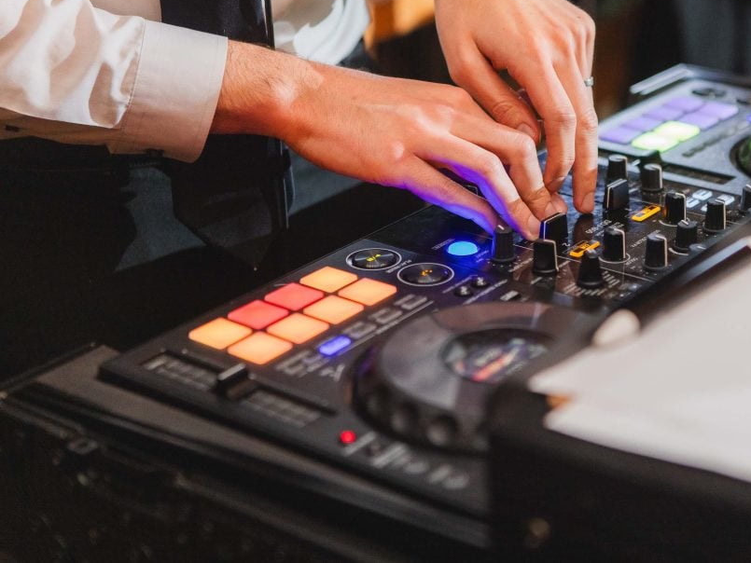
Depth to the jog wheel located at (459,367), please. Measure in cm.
79.8 cm
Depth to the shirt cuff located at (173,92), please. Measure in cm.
101.4 cm
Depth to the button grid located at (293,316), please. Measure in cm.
87.6 cm
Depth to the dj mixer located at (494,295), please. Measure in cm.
88.8 cm
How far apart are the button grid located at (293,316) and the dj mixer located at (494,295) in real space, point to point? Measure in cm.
11.3 cm
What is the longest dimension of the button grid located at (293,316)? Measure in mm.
118 mm
